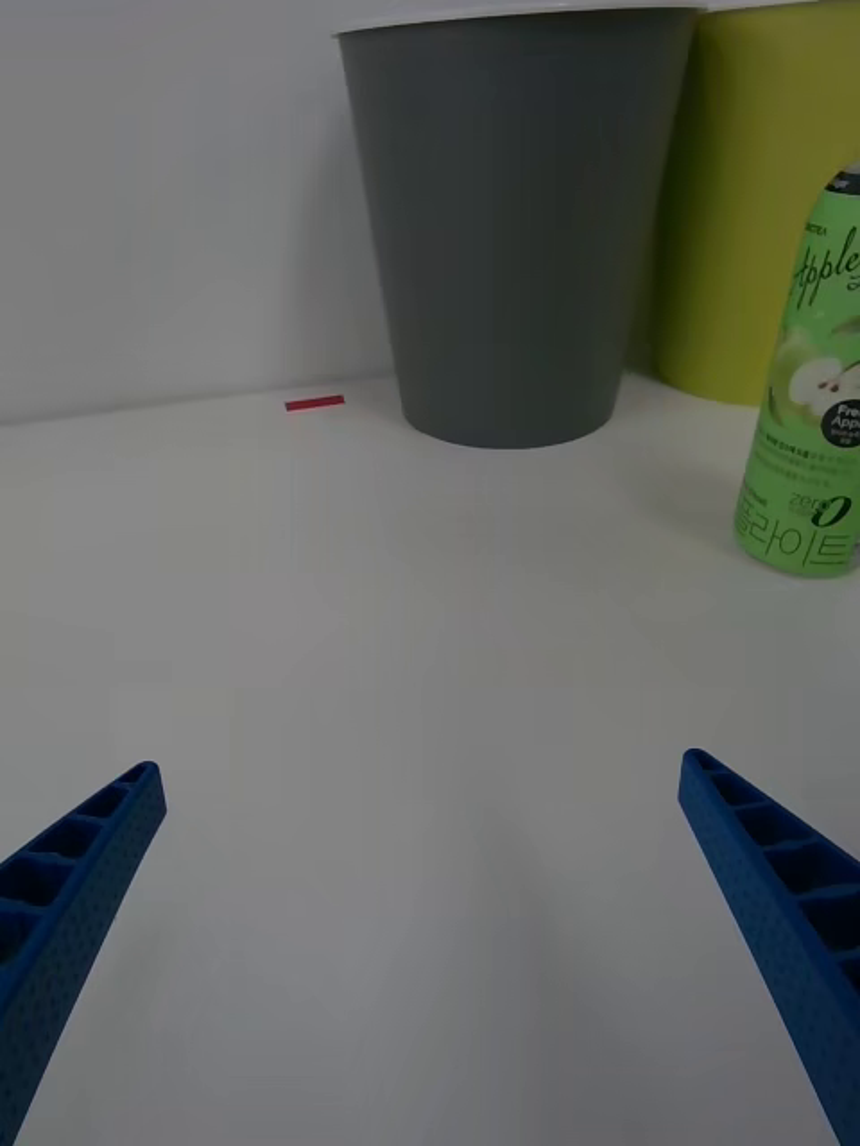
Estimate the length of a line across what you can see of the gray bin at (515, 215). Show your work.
Real size ≈ 22.8 cm
Edges: (517, 13), (542, 446)
Apparent size = √((542 - 517)² + (446 - 13)²) = 434 px
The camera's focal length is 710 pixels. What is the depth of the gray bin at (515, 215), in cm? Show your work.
Depth = focal length · real size / apparent size = 710 · 22.8 / 434 = 37.3 cm
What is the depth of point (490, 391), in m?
0.445
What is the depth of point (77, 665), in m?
0.309
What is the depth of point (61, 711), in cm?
28.5
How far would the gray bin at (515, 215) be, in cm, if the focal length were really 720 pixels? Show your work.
Depth = focal length · real size / apparent size = 720 · 22.8 / 434 = 37.8 cm
